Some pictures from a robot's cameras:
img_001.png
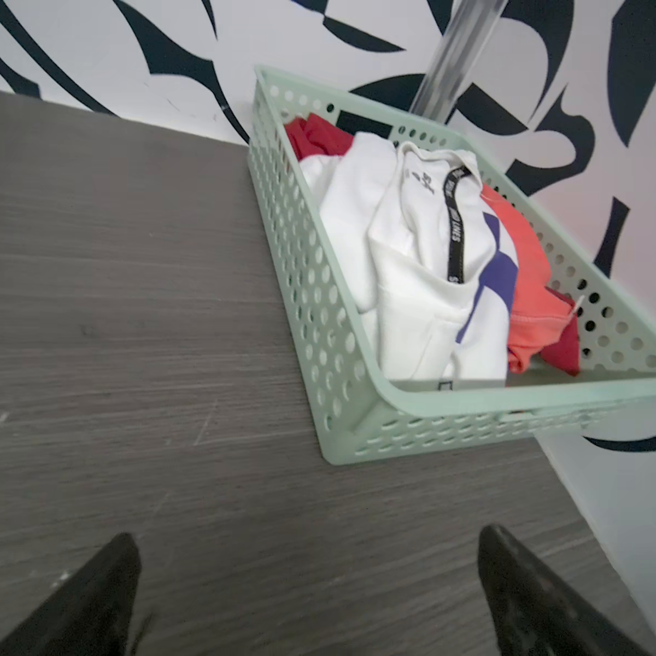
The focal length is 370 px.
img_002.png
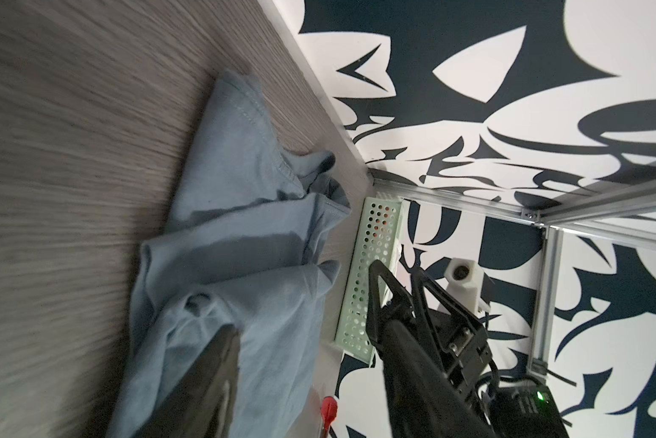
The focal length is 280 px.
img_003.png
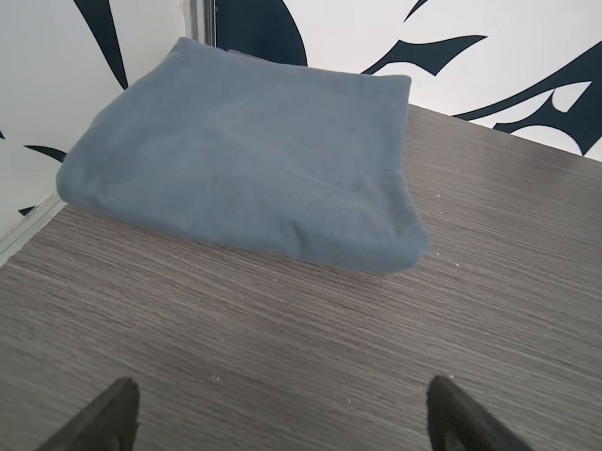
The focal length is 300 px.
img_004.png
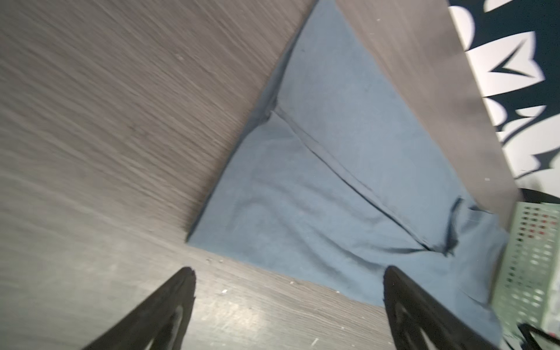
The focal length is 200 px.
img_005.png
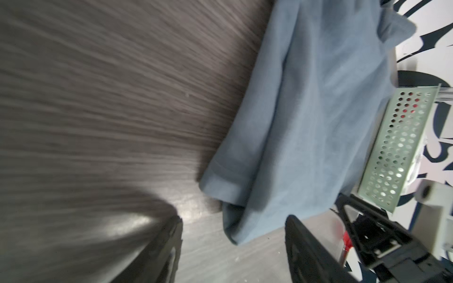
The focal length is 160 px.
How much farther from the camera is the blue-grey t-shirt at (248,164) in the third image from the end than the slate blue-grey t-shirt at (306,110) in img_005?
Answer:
11.7 centimeters
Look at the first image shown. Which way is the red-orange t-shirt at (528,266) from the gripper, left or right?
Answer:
right
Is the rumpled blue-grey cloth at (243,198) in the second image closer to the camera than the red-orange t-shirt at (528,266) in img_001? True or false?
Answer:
true
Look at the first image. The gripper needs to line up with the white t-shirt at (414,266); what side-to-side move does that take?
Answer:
right 5.4 centimeters
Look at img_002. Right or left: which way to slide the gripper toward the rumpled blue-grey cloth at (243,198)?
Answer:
left
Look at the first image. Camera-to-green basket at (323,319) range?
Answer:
around 20.2 centimeters
